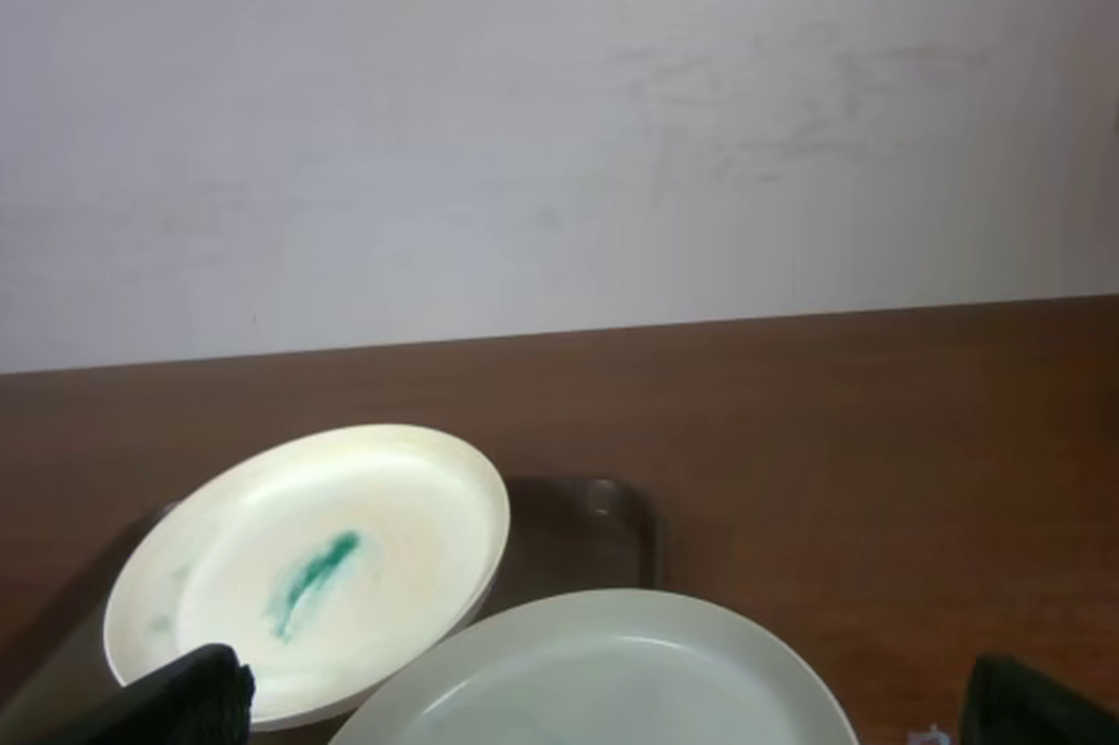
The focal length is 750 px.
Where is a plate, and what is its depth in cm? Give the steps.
Position in the image: (614, 711)
Endpoints: (358, 710), (840, 710)
Span in pixels = 840 - 358 = 482 px
Physical span ≈ 17.1 cm
Depth = focal length * physical span / span in pixels = 750 * 17.1 / 482 = 26.6 cm
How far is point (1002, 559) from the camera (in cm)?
34.6
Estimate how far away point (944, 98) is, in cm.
53.5
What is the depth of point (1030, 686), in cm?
8.2
